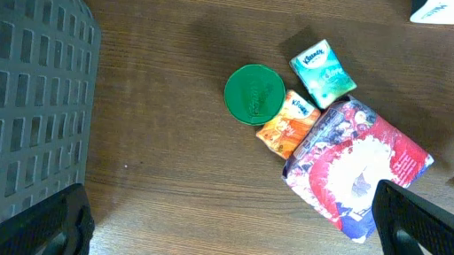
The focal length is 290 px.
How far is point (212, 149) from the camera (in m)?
0.393
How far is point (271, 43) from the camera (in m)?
0.394
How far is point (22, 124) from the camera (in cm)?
25.1
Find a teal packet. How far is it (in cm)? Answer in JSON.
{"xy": [316, 65], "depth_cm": 36.1}
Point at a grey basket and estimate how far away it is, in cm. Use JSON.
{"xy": [24, 32], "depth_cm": 23.8}
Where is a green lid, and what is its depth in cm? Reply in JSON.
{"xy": [254, 89], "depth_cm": 31.0}
